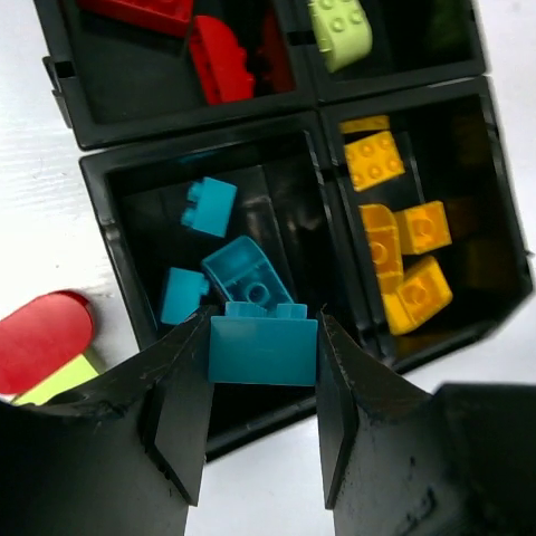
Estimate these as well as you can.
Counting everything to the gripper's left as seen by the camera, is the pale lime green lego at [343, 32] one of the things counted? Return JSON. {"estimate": "no"}
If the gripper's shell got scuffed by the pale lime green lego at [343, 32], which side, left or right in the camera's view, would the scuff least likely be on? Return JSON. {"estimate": "left"}
